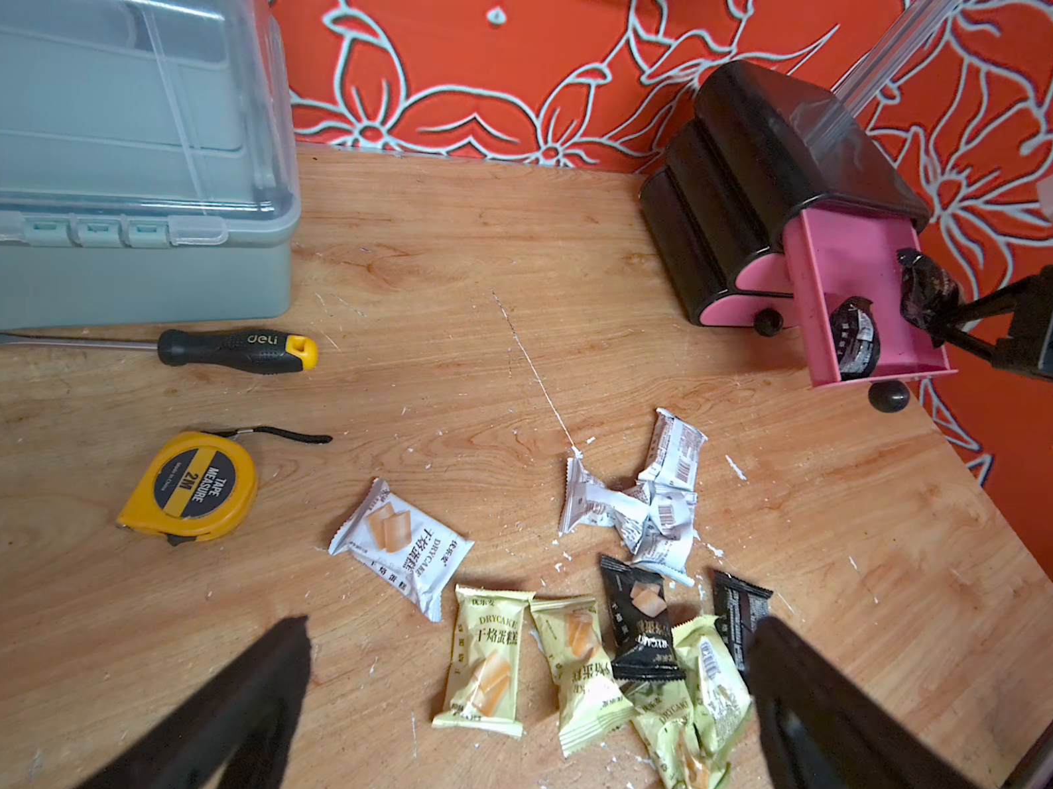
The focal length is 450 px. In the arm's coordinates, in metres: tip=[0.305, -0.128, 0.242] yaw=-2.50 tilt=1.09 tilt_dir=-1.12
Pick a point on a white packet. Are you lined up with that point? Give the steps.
White packet: pixel (404, 544)
Spot straight below the gripper: (401, 678)
Error right in the picture ≈ -0.010 m
Error up in the picture ≈ 0.070 m
Picture right, in the arm's axes = (cos(yaw), sin(yaw)) = (cos(-2.50), sin(-2.50)) = (-0.801, -0.598)
Picture up, in the arm's axes = (-sin(yaw), cos(yaw)) = (0.598, -0.801)
Move = error right · picture right + error up · picture up = -0.010 · (-0.801, -0.598) + 0.070 · (0.598, -0.801) = (0.050, -0.050) m
New position = tip + move = (0.305, -0.128) + (0.050, -0.050) = (0.355, -0.178) m
Distance to move = √(0.050² + (-0.050)²) = 0.071 m
Lined up (within 0.02 m)? 0.071 ≥ 0.02, so no
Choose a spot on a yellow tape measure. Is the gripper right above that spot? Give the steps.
Yellow tape measure: pixel (192, 498)
Spot straight below the gripper: (401, 678)
Error right in the picture ≈ -0.137 m
Error up in the picture ≈ 0.085 m
Picture right, in the arm's axes = (cos(yaw), sin(yaw)) = (cos(-2.50), sin(-2.50)) = (-0.801, -0.598)
Picture up, in the arm's axes = (-sin(yaw), cos(yaw)) = (0.598, -0.801)
Move = error right · picture right + error up · picture up = -0.137 · (-0.801, -0.598) + 0.085 · (0.598, -0.801) = (0.161, 0.014) m
New position = tip + move = (0.305, -0.128) + (0.161, 0.014) = (0.466, -0.114) m
Distance to move = √(0.161² + 0.014²) = 0.162 m
Lined up (within 0.02 m)? 0.162 ≥ 0.02, so no
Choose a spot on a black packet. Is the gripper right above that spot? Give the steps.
Black packet: pixel (643, 633)
Spot straight below the gripper: (401, 678)
Error right in the picture ≈ 0.150 m
Error up in the picture ≈ 0.023 m
Picture right, in the arm's axes = (cos(yaw), sin(yaw)) = (cos(-2.50), sin(-2.50)) = (-0.801, -0.598)
Picture up, in the arm's axes = (-sin(yaw), cos(yaw)) = (0.598, -0.801)
Move = error right · picture right + error up · picture up = 0.150 · (-0.801, -0.598) + 0.023 · (0.598, -0.801) = (-0.106, -0.108) m
New position = tip + move = (0.305, -0.128) + (-0.106, -0.108) = (0.199, -0.236) m
Distance to move = √((-0.106)² + (-0.108)²) = 0.151 m
Lined up (within 0.02 m)? 0.151 ≥ 0.02, so no
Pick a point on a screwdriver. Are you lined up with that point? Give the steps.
Screwdriver: pixel (267, 352)
Spot straight below the gripper: (401, 678)
Error right in the picture ≈ -0.123 m
Error up in the picture ≈ 0.186 m
Picture right, in the arm's axes = (cos(yaw), sin(yaw)) = (cos(-2.50), sin(-2.50)) = (-0.801, -0.598)
Picture up, in the arm's axes = (-sin(yaw), cos(yaw)) = (0.598, -0.801)
Move = error right · picture right + error up · picture up = -0.123 · (-0.801, -0.598) + 0.186 · (0.598, -0.801) = (0.210, -0.075) m
New position = tip + move = (0.305, -0.128) + (0.210, -0.075) = (0.515, -0.203) m
Distance to move = √(0.210² + (-0.075)²) = 0.223 m
Lined up (within 0.02 m)? 0.223 ≥ 0.02, so no
